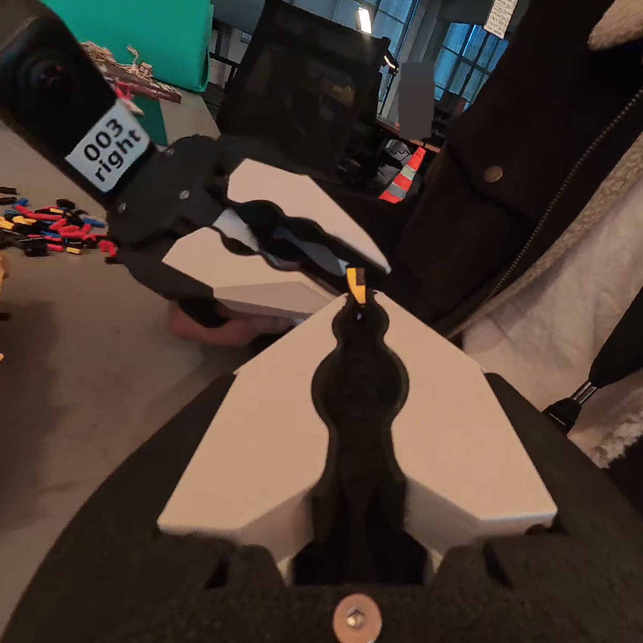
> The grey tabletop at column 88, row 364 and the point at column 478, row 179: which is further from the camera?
point at column 478, row 179
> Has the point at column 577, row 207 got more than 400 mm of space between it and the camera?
No.
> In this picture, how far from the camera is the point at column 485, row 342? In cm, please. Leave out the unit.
34.4
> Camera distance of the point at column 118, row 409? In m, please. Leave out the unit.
0.245
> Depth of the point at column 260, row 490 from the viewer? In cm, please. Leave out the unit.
7.0
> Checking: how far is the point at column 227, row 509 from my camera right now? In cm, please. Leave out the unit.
6.8
